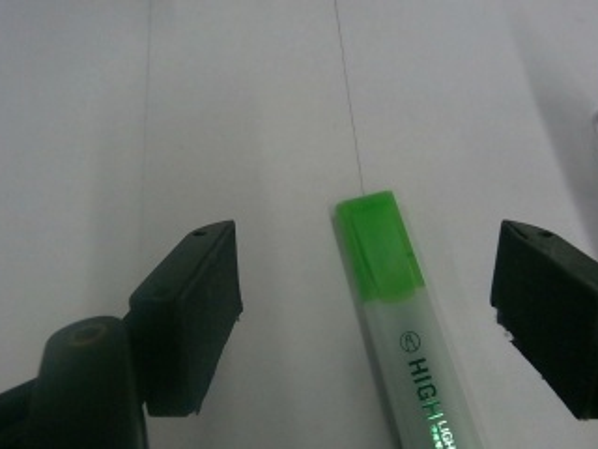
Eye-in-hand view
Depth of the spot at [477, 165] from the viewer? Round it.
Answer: 17cm
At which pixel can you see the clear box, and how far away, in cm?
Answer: Clear box not found
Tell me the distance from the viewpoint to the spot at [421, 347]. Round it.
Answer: 13cm
